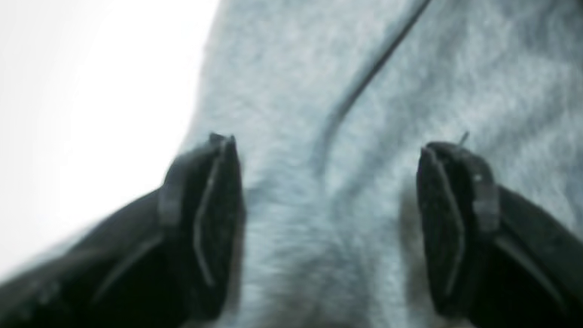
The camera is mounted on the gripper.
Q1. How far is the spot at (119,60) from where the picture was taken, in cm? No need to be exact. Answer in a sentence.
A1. In this image, the depth of the spot at (119,60) is roughly 16 centimetres.

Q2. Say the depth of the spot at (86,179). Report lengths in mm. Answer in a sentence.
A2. From where the picture was taken, the spot at (86,179) is about 151 millimetres away.

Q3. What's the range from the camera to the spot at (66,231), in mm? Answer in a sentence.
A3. In this image, the depth of the spot at (66,231) is roughly 146 millimetres.

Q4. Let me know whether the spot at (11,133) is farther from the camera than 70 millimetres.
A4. Yes

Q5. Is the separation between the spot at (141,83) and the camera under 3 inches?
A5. No

